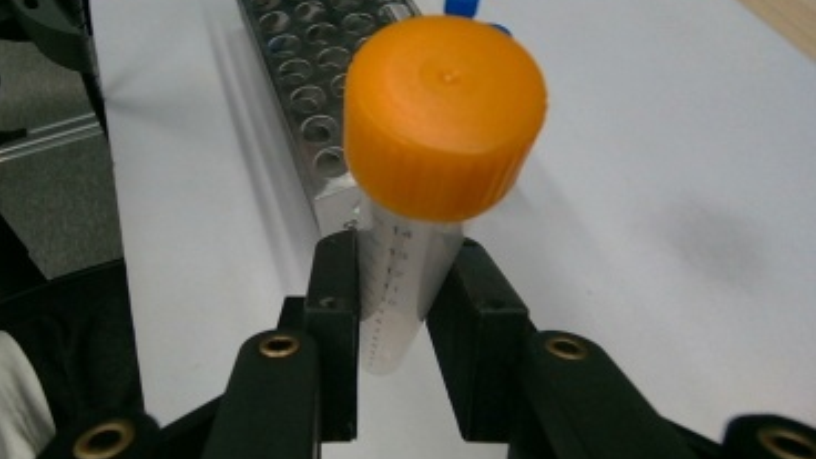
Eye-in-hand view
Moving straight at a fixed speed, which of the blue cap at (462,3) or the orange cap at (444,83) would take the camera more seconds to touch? The blue cap
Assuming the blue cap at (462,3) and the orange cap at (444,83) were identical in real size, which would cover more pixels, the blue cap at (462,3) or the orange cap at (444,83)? The orange cap
